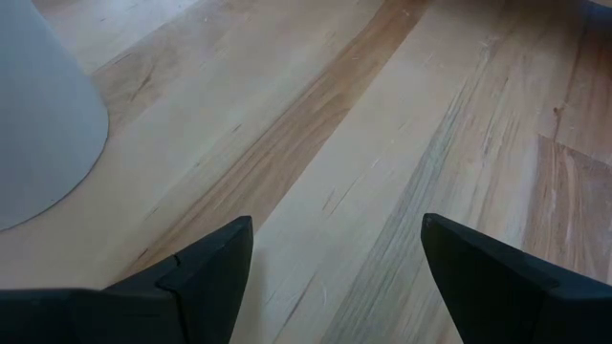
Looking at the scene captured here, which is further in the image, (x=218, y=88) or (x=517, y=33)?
(x=517, y=33)

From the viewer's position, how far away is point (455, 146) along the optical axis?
150 millimetres

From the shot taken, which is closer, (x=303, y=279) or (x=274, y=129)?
(x=303, y=279)

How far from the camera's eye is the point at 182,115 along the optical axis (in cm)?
15.3

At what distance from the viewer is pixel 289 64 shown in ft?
0.568

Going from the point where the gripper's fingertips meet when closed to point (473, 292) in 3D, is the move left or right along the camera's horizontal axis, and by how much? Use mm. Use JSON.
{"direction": "right", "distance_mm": 32}

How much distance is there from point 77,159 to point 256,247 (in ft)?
0.273

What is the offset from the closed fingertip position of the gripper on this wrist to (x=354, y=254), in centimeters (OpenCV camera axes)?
(0.8, 1.3, 1.3)

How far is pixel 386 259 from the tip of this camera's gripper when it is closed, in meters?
0.028

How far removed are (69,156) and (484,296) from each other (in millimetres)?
151

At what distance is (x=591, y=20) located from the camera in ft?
0.666

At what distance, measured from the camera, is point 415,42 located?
186mm

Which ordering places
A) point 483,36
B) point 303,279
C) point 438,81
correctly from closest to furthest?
1. point 303,279
2. point 438,81
3. point 483,36

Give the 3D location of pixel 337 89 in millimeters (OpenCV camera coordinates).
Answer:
(15, -46, 165)

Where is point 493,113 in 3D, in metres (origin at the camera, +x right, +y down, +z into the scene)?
(0.097, -0.032, 0.161)

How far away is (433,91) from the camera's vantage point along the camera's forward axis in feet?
0.549

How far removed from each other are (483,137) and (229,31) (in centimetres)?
15.5

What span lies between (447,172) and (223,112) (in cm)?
11.2

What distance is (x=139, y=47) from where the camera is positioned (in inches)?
6.91

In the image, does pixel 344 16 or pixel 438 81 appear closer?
pixel 438 81

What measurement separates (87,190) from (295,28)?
142mm

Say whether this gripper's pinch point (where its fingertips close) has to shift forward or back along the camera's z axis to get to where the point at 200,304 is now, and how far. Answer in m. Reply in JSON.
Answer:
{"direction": "back", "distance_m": 0.042}

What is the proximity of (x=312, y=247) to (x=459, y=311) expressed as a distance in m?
0.057

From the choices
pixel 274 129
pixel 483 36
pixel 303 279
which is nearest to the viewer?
pixel 303 279

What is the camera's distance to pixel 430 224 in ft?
0.327

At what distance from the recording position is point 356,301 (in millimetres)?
114

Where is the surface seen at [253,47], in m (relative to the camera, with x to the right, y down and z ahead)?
(-0.032, -0.074, 0.179)
